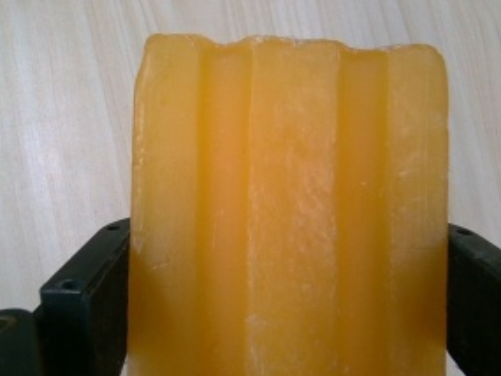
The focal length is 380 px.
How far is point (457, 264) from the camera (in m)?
0.079
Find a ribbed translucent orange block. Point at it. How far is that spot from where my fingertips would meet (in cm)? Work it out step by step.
Where the fingertips would meet: pixel (273, 232), depth ≈ 11.2 cm
Ribbed translucent orange block: pixel (287, 313), depth ≈ 7.6 cm
Ahead = object depth - fingertip depth = 7.6 - 11.2 = -3.6 cm
Right of the fingertips ≈ 0.0 cm
Down from the fingertips ≈ 1.4 cm
Distance = √(ahead² + right² + down²) = √((-3.6)² + 0.0² + 1.4²) = 3.9 cm
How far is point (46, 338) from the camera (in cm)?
6.6
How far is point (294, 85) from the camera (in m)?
0.078
